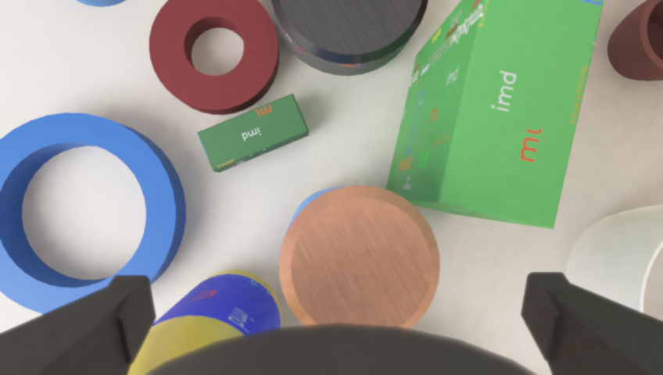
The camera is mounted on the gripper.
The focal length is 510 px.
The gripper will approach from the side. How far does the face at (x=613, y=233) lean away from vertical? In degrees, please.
5 deg

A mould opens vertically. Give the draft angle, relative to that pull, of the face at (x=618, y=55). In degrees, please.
10 deg

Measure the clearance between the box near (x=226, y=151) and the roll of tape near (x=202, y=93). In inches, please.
0.2 inches

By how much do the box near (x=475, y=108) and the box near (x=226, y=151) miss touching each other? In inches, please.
2.0 inches

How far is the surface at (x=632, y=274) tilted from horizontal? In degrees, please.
90 deg

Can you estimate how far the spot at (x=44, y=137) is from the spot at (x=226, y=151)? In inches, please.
3.7 inches

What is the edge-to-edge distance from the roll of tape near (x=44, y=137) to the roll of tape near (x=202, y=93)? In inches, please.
1.1 inches

